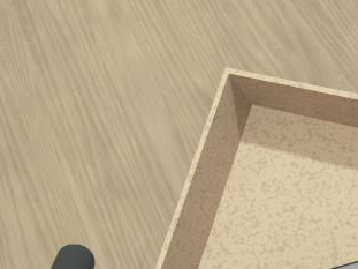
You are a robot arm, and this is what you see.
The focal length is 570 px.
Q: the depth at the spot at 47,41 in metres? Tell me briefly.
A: Approximately 0.322 m.
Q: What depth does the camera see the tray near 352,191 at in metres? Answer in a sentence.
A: Its depth is about 0.230 m.
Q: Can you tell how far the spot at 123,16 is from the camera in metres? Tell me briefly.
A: 0.307 m from the camera.
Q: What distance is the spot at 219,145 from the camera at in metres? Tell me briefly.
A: Roughly 0.236 m.
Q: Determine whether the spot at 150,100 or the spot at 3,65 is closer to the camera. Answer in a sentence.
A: The spot at 150,100 is closer to the camera.
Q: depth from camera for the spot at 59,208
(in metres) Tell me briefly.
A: Depth: 0.285 m.
